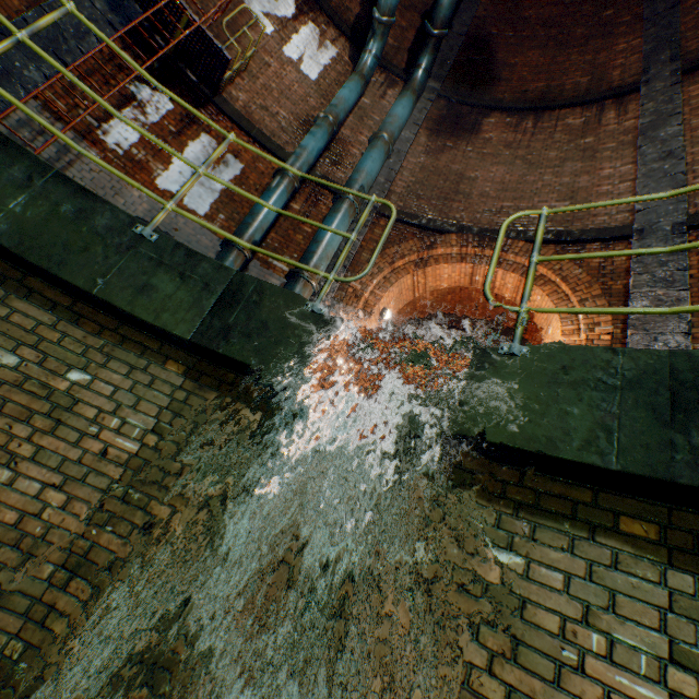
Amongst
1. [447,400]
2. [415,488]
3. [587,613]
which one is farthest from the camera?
[447,400]

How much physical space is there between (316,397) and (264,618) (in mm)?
1365

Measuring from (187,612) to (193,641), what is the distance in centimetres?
16

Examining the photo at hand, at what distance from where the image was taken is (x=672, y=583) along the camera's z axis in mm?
1566

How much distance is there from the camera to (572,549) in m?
1.79

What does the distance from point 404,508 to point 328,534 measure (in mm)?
518

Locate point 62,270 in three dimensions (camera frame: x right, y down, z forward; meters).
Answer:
(-1.99, -0.55, 2.43)

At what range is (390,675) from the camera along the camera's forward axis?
70.9 inches

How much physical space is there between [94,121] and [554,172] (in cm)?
910

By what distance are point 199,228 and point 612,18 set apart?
1241 cm

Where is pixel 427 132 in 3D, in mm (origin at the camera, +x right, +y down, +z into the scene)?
(2070, -5748, 9266)

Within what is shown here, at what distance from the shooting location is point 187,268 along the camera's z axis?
2730 millimetres

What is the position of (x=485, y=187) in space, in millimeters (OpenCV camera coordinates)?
(3195, -3810, 8211)

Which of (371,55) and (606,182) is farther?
(371,55)

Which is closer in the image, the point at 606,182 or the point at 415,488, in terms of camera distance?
the point at 415,488

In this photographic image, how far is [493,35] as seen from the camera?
1062 cm

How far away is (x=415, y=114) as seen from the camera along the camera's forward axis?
362 inches

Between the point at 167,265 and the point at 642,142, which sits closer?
the point at 167,265

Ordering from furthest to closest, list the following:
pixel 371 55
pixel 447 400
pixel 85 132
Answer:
pixel 447 400
pixel 371 55
pixel 85 132

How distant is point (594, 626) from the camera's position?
1605mm

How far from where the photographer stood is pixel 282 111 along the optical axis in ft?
26.2

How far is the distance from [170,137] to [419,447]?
23.9ft

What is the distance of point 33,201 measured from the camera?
96.5 inches
